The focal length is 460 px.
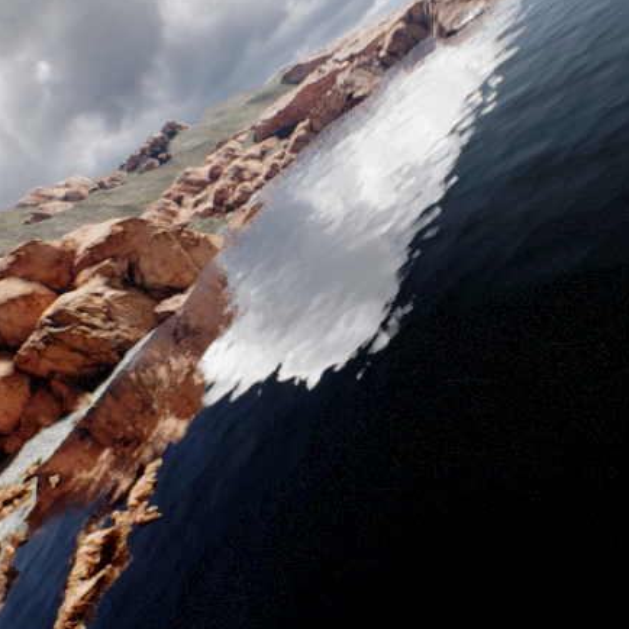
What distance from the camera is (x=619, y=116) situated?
40.5 m

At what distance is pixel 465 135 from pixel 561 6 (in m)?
37.5

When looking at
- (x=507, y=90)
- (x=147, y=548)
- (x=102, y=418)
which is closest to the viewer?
(x=147, y=548)

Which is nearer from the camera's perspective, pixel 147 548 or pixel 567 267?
pixel 567 267

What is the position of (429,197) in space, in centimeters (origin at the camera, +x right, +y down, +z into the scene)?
(1423, -1433, 5534)

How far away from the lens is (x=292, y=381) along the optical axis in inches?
1827

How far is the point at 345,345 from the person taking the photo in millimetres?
44428

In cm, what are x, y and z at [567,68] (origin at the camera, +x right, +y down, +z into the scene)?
(3210, -3112, 5533)

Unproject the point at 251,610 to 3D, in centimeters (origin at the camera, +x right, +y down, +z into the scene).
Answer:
(-379, 1836, 3008)

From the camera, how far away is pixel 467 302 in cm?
3679

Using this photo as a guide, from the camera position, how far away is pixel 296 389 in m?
44.9

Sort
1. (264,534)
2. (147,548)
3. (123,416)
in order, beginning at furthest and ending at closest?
(123,416) > (147,548) > (264,534)

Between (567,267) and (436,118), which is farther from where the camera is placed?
(436,118)

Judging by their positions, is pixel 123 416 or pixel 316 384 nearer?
pixel 316 384

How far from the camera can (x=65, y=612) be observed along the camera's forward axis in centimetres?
4156

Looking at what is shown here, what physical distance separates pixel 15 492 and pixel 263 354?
159ft

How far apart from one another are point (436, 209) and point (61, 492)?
6197cm

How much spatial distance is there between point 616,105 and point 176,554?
56.7m

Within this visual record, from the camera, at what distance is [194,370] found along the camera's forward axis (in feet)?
217

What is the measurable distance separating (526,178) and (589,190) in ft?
27.3

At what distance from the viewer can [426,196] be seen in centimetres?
5621

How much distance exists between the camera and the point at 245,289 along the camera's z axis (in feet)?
254

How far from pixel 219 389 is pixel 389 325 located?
79.9 feet
